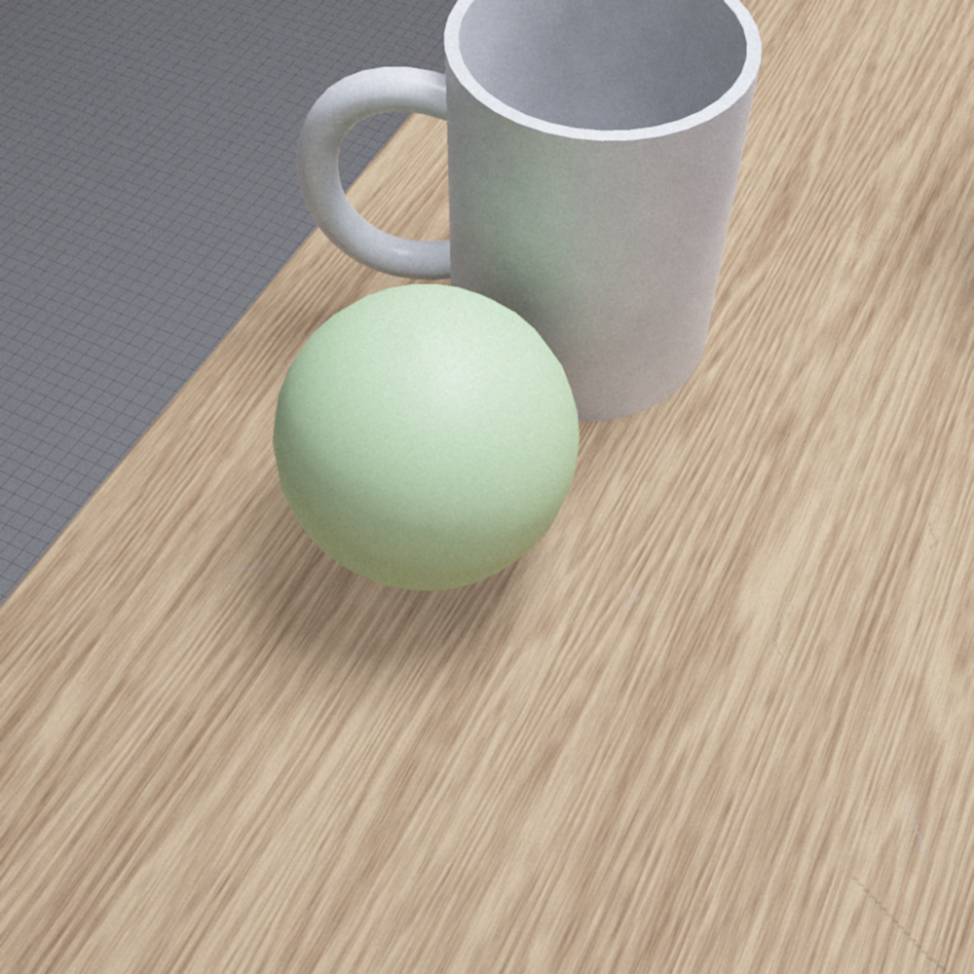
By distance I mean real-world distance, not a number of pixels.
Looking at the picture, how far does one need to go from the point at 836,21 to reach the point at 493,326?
23.9cm

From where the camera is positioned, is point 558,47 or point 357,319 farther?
point 558,47

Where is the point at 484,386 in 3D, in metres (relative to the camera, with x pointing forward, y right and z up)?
(0.268, 0.000, 0.020)

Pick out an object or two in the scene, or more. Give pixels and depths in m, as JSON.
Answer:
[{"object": "mug", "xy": [566, 195], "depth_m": 0.285}]

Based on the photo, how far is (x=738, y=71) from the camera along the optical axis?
30.1 centimetres

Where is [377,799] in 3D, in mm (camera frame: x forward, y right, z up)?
(282, -23, -66)

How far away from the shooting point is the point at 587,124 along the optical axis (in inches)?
13.77

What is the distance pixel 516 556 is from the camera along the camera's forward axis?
290 millimetres

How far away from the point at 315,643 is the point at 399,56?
1.67 meters

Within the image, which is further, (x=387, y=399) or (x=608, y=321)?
(x=608, y=321)

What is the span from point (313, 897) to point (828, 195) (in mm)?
250

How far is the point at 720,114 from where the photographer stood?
278mm

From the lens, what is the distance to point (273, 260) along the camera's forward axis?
1.61m

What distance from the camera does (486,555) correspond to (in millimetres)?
280

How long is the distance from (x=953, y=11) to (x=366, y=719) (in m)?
0.32

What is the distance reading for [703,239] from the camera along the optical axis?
1.009 ft

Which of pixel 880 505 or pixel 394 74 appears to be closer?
pixel 394 74

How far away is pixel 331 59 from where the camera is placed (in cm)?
184.2
